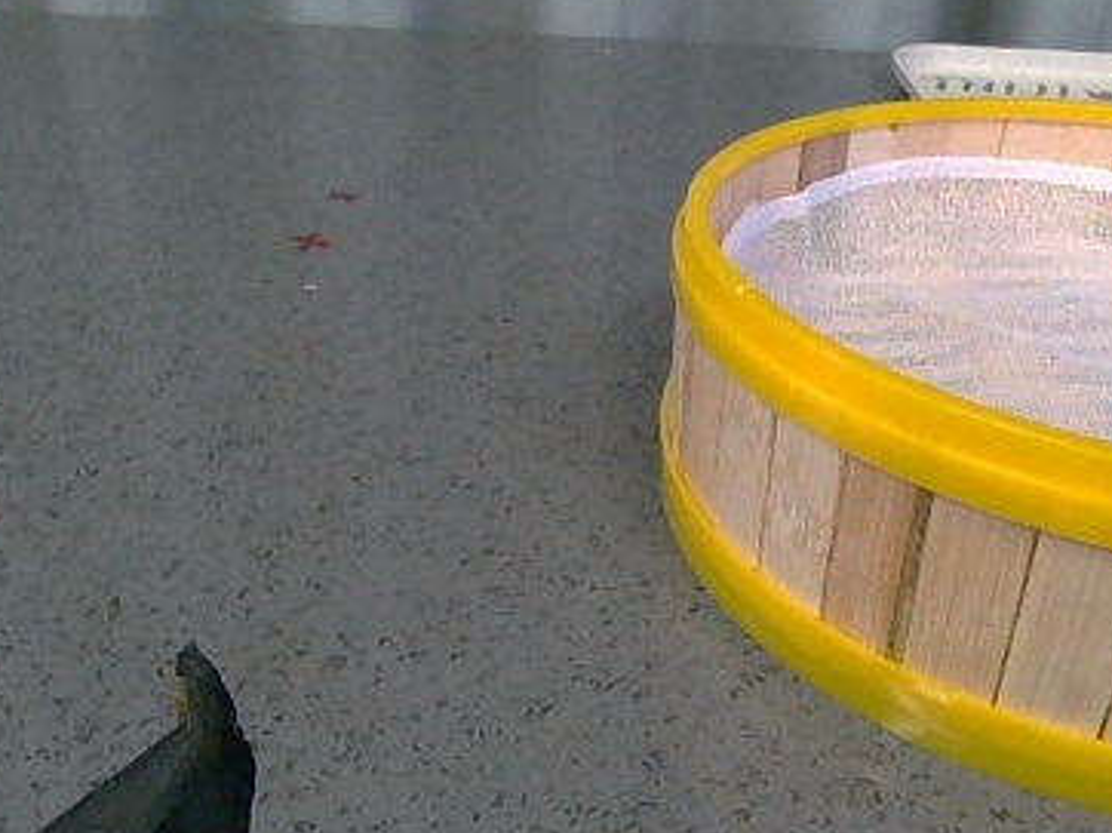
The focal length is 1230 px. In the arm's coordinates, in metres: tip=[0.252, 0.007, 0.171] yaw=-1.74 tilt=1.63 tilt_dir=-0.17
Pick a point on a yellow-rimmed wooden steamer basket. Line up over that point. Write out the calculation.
Yellow-rimmed wooden steamer basket: at (1082, 613)
Where the gripper would land: below the picture
Error right in the picture ≈ 0.063 m
Error up in the picture ≈ 0.085 m
Picture right, in the arm's axes = (cos(yaw), sin(yaw)) = (cos(-1.74), sin(-1.74)) = (-0.168, -0.986)
Picture up, in the arm's axes = (-sin(yaw), cos(yaw)) = (0.986, -0.168)
Move = error right × picture right + error up × picture up = 0.063 × (-0.168, -0.986) + 0.085 × (0.986, -0.168) = (0.073, -0.076) m
Goal = tip + move = (0.252, 0.007) + (0.073, -0.076) = (0.325, -0.069) m
Length of the move = √(0.073² + (-0.076)²) = 0.105 m
Already lined up (within 0.02 m)? 0.105 ≥ 0.02, so no
